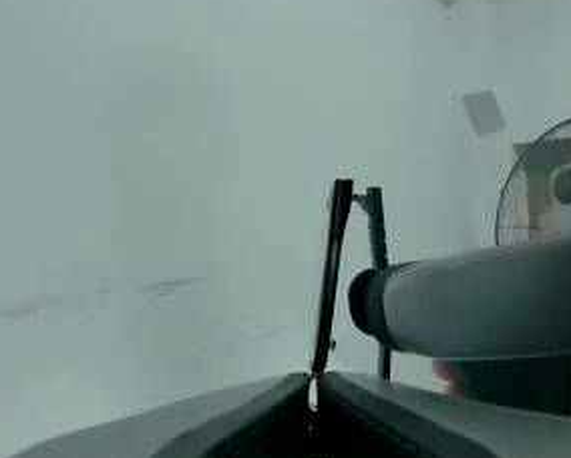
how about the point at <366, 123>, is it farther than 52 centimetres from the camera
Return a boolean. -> true
